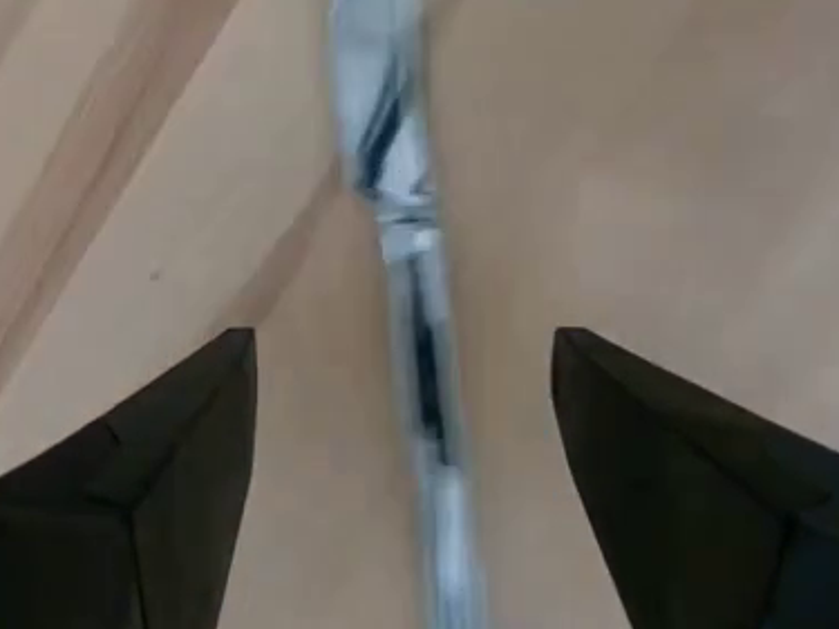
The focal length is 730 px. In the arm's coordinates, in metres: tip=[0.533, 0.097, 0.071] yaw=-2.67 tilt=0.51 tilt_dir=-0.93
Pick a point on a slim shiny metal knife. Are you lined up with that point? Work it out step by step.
Slim shiny metal knife: pixel (394, 256)
Spot straight below the gripper: (403, 356)
Error right in the image ≈ -0.002 m
Error up in the image ≈ 0.024 m
Image right, in the arm's axes = (cos(yaw), sin(yaw)) = (cos(-2.67), sin(-2.67)) = (-0.891, -0.454)
Image up, in the arm's axes = (-sin(yaw), cos(yaw)) = (0.454, -0.891)
Move = error right × image right + error up × image up = -0.002 × (-0.891, -0.454) + 0.024 × (0.454, -0.891) = (0.013, -0.020) m
Goal = tip + move = (0.533, 0.097) + (0.013, -0.020) = (0.546, 0.077) m
Distance to move = √(0.013² + (-0.020)²) = 0.024 m
Lined up (within 0.02 m)? 0.024 ≥ 0.02, so no
